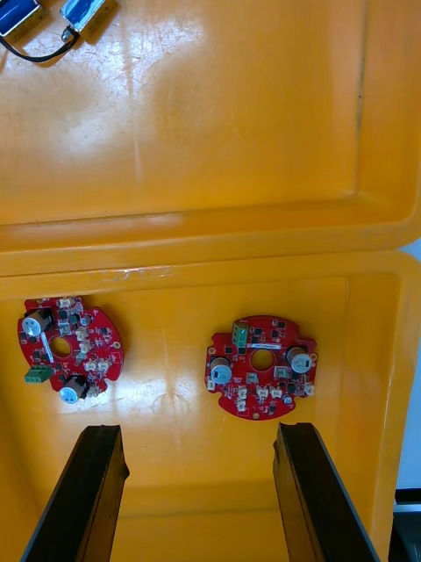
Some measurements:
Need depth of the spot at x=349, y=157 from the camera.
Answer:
23.8 cm.
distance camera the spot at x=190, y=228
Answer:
20.8 cm.
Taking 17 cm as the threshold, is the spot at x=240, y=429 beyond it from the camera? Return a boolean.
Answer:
True
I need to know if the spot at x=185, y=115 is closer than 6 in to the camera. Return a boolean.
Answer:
False
